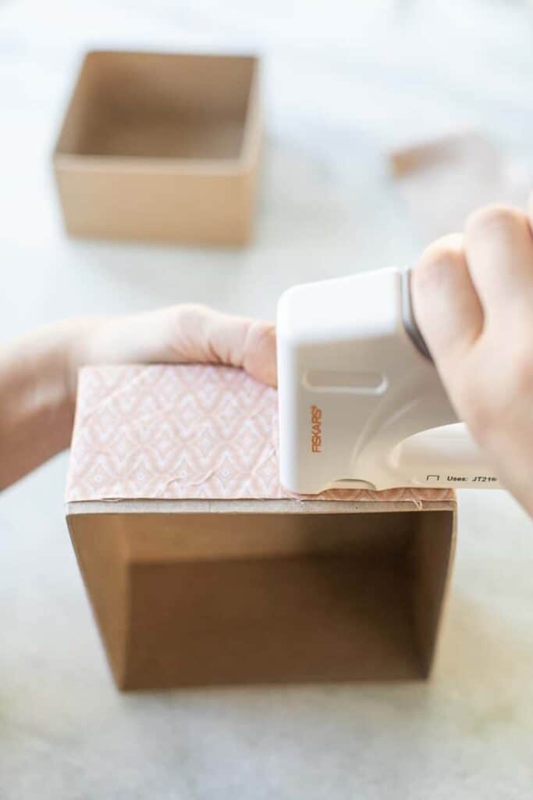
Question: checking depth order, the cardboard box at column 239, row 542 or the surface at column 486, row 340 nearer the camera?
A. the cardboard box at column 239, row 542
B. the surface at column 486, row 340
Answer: B

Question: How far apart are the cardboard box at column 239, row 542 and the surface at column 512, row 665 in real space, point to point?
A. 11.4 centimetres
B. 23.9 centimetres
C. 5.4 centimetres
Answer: A

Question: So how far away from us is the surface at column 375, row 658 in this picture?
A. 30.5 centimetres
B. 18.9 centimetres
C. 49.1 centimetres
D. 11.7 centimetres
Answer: C

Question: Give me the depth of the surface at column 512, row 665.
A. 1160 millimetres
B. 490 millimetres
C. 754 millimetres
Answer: B

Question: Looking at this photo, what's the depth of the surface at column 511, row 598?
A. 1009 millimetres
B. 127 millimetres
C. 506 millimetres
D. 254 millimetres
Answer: C

